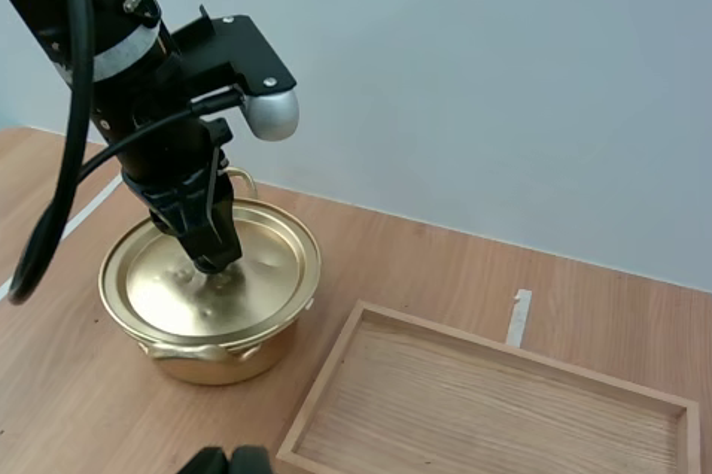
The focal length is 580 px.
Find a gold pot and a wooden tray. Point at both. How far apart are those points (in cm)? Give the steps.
Gold pot: at (222, 328), depth ≈ 40.4 cm
Wooden tray: at (556, 470), depth ≈ 39.6 cm
Gap across the image ≈ 24.9 cm
Depth gap = 40.4 − 39.6 = 0.8 cm
Distance = √(gap across the image² + depth gap²) = √(24.9² + 0.8²) = 24.9 cm
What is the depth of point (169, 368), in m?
0.445
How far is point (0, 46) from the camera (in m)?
0.657
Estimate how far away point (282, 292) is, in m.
0.430
